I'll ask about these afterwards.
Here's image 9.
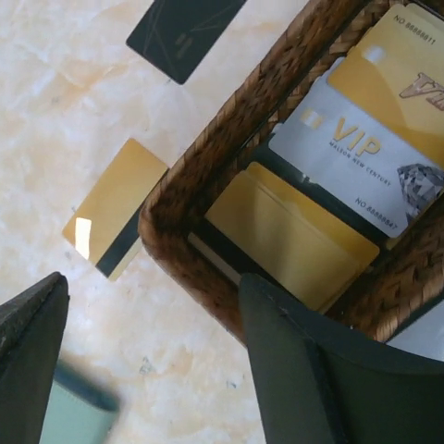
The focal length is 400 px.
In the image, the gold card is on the left.
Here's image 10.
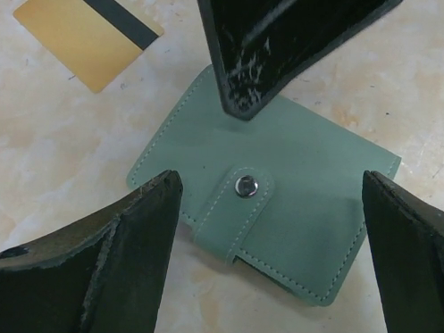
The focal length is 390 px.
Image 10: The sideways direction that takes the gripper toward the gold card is left.
